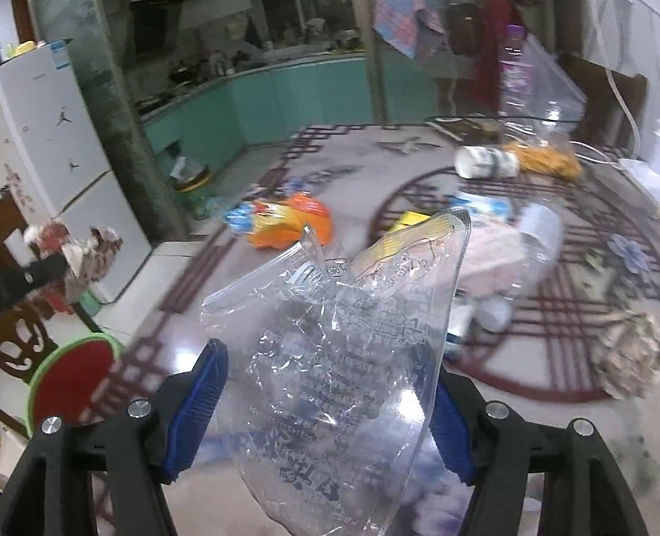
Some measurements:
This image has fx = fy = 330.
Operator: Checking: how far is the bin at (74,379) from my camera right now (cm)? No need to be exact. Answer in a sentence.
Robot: The bin at (74,379) sits 44 cm from the camera.
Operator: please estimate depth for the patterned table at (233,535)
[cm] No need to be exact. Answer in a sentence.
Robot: The patterned table at (233,535) appears at a camera distance of 17 cm.
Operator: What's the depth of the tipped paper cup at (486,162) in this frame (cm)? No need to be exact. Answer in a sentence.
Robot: The tipped paper cup at (486,162) is at a depth of 44 cm.
